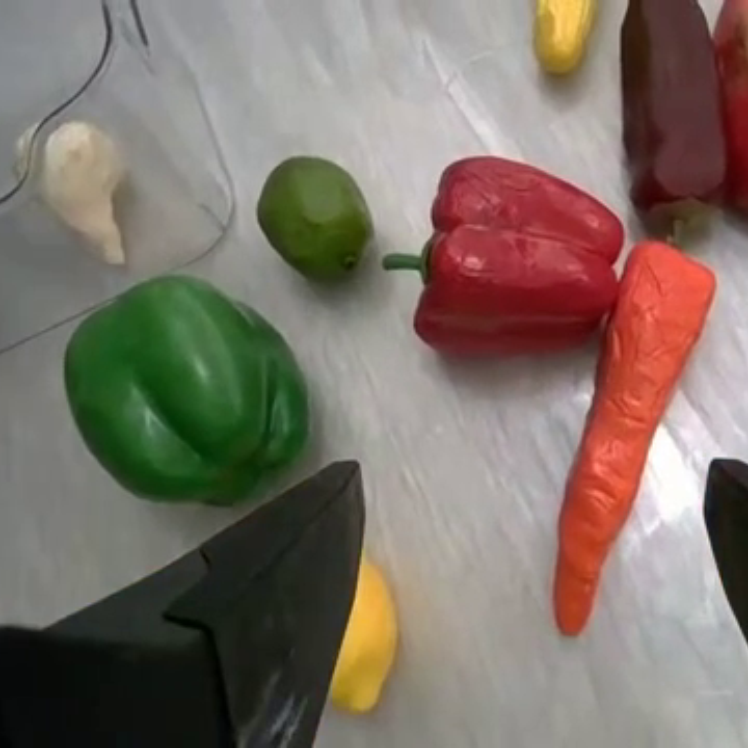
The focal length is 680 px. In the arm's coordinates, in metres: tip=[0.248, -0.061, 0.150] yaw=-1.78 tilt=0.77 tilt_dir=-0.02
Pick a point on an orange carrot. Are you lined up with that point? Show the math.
Orange carrot: pixel (634, 416)
Going straight down, the gripper lands at: (571, 583)
Gap right in the image ≈ 0.025 m
Gap up in the image ≈ 0.054 m
Image right, in the arm's axes = (cos(yaw), sin(yaw)) = (cos(-1.78), sin(-1.78)) = (-0.208, -0.978)
Image up, in the arm's axes = (-sin(yaw), cos(yaw)) = (0.978, -0.208)
Move = gap right × image right + gap up × image up = 0.025 × (-0.208, -0.978) + 0.054 × (0.978, -0.208) = (0.048, -0.036) m
Goal = tip + move = (0.248, -0.061) + (0.048, -0.036) = (0.296, -0.097) m
Distance to move = √(0.048² + (-0.036)²) = 0.060 m
Lined up (within 0.02 m)? 0.060 ≥ 0.02, so no
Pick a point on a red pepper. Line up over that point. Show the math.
Red pepper: pixel (508, 262)
Going straight down, the gripper lands at: (571, 583)
Gap right in the image ≈ -0.015 m
Gap up in the image ≈ 0.101 m
Image right, in the arm's axes = (cos(yaw), sin(yaw)) = (cos(-1.78), sin(-1.78)) = (-0.208, -0.978)
Image up, in the arm's axes = (-sin(yaw), cos(yaw)) = (0.978, -0.208)
Move = gap right × image right + gap up × image up = -0.015 × (-0.208, -0.978) + 0.101 × (0.978, -0.208) = (0.102, -0.006) m
Goal = tip + move = (0.248, -0.061) + (0.102, -0.006) = (0.350, -0.067) m
Distance to move = √(0.102² + (-0.006)²) = 0.102 m
Already lined up (within 0.02 m)? 0.102 ≥ 0.02, so no
